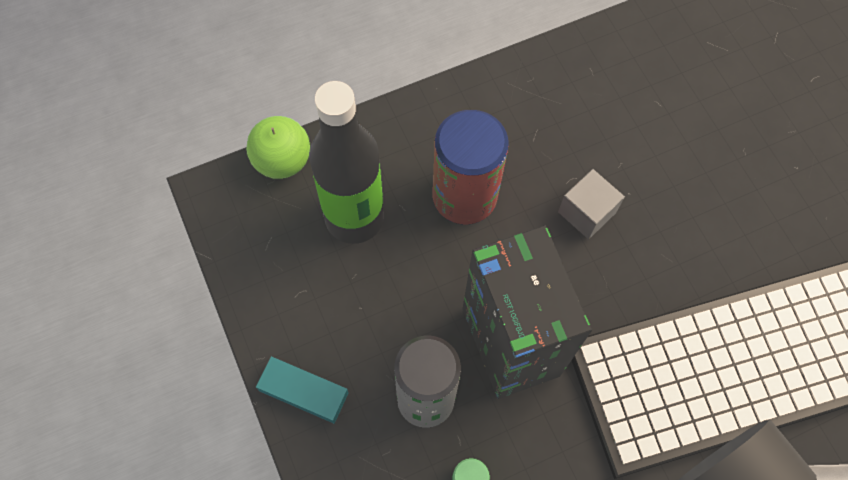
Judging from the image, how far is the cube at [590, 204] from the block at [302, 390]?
Roughly 12.8 inches
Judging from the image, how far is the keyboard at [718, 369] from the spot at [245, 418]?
Roughly 32.8 inches
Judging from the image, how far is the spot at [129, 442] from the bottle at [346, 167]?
Roughly 34.0 inches
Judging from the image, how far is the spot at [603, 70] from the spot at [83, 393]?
Roughly 38.7 inches
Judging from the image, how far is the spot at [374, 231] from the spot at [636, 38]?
Roughly 14.5 inches
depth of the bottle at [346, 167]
Roughly 28.7 inches
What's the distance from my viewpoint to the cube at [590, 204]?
Roughly 33.3 inches
